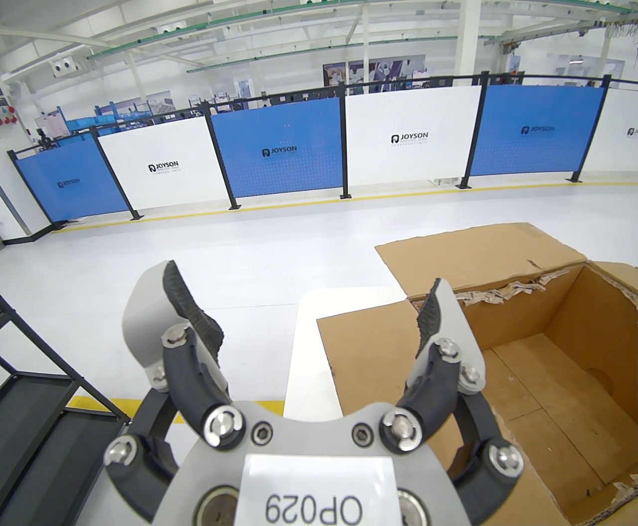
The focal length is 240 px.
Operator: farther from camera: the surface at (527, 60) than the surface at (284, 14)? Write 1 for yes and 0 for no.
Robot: 1
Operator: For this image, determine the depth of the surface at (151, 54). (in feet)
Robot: 22.6
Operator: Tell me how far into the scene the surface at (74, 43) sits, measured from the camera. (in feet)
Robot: 20.0
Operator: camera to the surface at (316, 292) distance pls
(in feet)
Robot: 1.9
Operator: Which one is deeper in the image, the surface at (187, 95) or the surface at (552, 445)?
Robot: surface at (187, 95)
